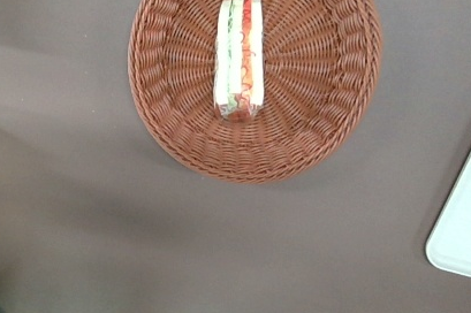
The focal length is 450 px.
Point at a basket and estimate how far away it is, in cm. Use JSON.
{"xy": [183, 121], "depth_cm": 59.1}
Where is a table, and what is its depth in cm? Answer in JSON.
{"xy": [90, 246], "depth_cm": 69.1}
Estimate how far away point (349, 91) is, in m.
0.534
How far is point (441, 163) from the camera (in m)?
0.583
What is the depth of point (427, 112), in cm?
56.4
